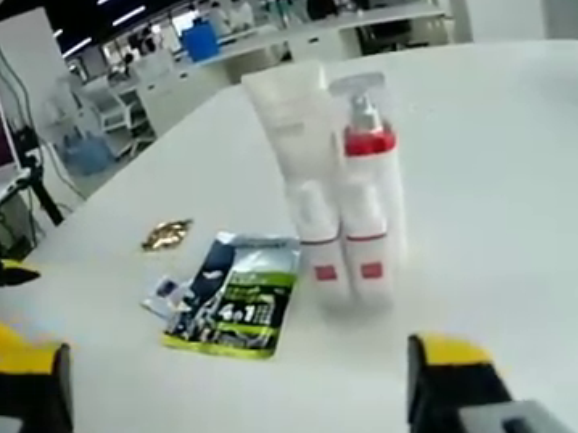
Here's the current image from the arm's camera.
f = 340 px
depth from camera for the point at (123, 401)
9.2 inches.

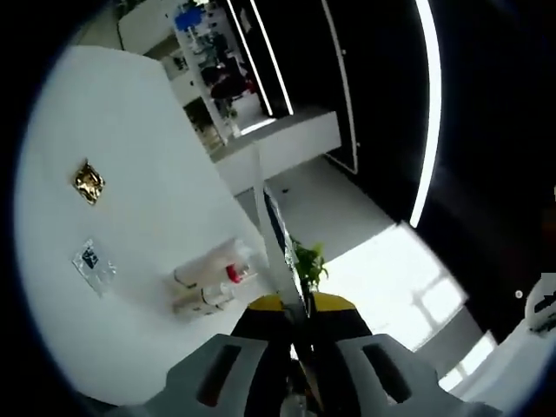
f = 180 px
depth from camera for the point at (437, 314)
64.5 inches.

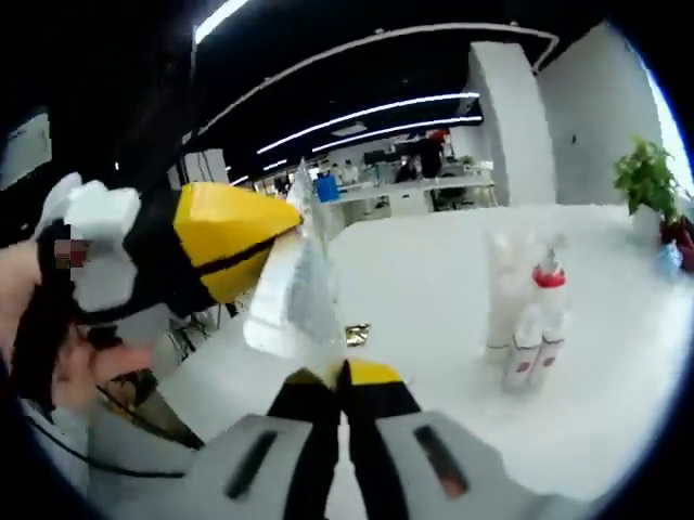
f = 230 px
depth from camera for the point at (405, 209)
91.6 inches.

